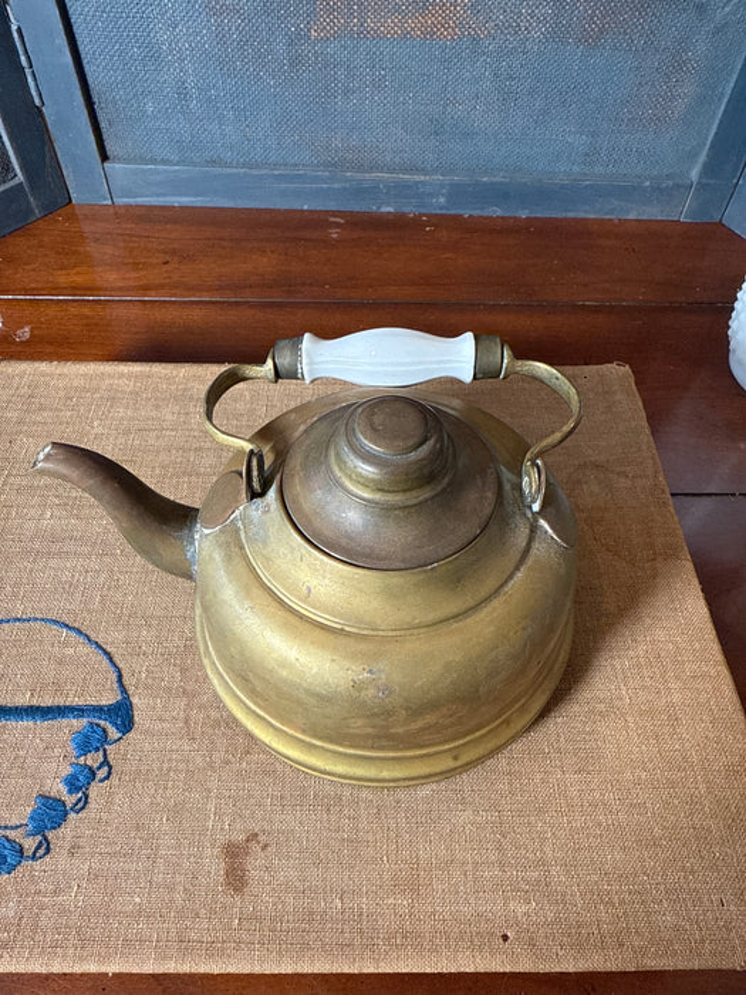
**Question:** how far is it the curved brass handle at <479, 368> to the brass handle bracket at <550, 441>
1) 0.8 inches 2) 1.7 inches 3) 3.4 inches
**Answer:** 2

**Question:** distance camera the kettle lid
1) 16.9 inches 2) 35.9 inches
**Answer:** 1

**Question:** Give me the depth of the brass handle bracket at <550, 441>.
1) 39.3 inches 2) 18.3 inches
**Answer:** 2

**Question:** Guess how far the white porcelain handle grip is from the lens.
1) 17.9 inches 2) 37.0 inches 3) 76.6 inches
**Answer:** 1

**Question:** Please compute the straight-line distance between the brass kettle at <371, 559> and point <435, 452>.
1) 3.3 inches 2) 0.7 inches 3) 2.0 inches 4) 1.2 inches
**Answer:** 3

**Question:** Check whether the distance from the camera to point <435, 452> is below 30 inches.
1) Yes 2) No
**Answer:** 1

